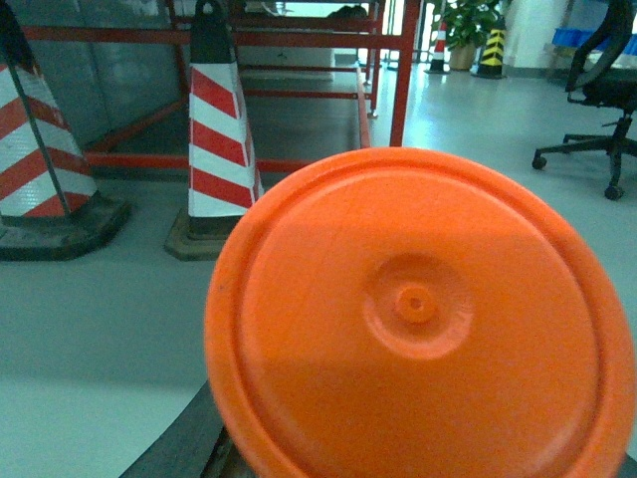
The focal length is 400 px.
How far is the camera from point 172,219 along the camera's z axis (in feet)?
4.52

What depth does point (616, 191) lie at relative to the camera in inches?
63.11

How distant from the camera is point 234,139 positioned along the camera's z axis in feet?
3.64

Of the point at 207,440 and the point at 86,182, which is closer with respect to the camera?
the point at 207,440

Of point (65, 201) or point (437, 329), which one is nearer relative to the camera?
point (437, 329)

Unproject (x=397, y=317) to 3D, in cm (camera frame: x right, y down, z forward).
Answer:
(1.3, 1.2, 7.2)

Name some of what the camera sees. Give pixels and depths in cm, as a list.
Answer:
- round orange plastic disc [418, 319]: 7.1 cm

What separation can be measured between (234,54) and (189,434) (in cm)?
117.7

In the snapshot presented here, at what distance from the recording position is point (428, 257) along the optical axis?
72mm

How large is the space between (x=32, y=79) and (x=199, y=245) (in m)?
0.61

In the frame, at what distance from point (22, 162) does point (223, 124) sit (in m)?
0.56

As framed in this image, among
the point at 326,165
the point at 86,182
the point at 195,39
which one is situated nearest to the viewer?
the point at 326,165

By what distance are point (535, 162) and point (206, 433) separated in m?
2.15

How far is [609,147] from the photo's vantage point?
179.9 cm

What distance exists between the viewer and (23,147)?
107.3cm

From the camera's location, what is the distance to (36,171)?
110.1 cm

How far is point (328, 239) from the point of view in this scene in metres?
0.07

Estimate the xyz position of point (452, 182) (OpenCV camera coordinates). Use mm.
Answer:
(22, -11, 68)
